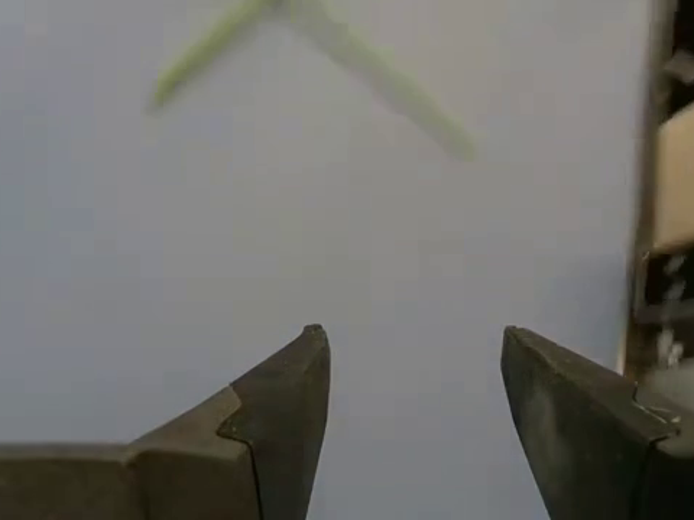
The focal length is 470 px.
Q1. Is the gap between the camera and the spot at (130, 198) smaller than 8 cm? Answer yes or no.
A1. no

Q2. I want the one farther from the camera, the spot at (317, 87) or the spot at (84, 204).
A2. the spot at (317, 87)

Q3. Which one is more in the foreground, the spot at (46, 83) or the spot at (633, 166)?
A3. the spot at (46, 83)

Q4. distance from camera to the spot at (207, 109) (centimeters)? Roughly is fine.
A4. 23 cm

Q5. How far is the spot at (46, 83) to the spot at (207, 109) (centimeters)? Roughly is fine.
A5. 7 cm

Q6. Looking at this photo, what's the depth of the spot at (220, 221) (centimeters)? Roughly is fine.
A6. 21 cm

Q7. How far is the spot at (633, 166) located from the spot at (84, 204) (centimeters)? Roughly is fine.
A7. 33 cm

